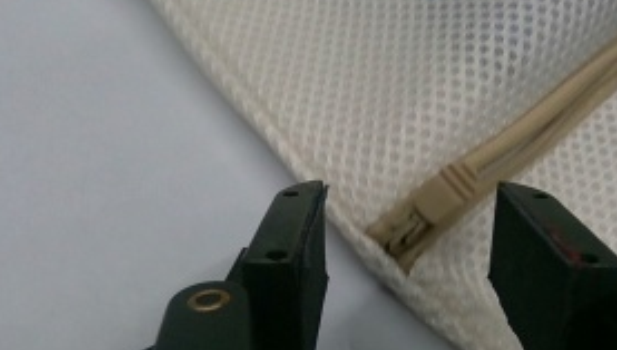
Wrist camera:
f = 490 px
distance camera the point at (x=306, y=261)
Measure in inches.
3.1
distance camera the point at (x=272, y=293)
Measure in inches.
2.9
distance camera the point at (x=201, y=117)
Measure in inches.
6.3
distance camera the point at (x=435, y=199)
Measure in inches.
4.8
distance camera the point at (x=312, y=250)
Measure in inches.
3.4
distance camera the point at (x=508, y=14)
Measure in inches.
5.9
